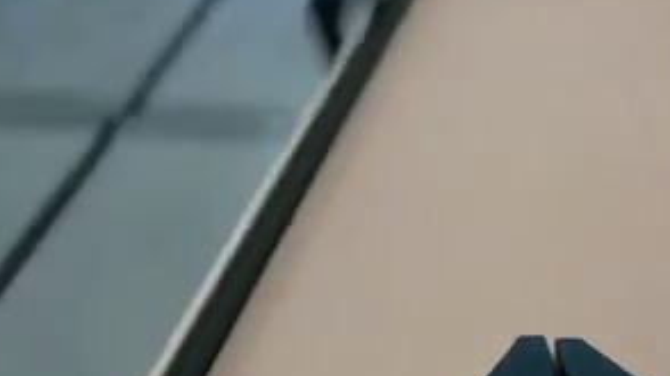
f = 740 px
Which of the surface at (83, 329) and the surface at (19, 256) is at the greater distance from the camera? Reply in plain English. I'd go with the surface at (19, 256).
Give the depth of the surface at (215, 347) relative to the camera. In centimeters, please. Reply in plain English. It's about 56.9 cm away.
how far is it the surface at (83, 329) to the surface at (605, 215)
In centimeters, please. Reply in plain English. Looks like 149.9 cm.
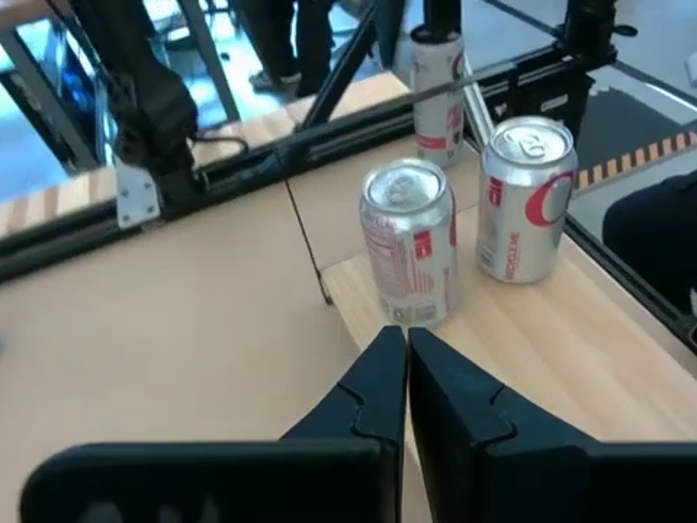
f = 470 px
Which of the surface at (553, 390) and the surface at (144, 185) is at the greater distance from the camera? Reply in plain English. I'd go with the surface at (144, 185).
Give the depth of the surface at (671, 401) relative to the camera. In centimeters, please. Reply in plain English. It's about 29.9 cm away.
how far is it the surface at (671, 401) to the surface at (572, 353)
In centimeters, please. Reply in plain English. Looks like 6.5 cm.
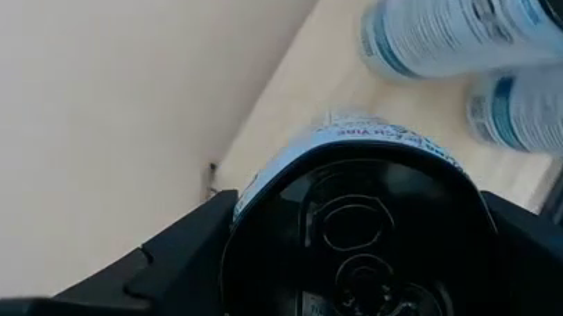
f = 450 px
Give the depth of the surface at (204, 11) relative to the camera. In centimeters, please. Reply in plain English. It's about 31.0 cm away.
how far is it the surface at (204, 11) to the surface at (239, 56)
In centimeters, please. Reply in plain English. Looks like 3.8 cm.
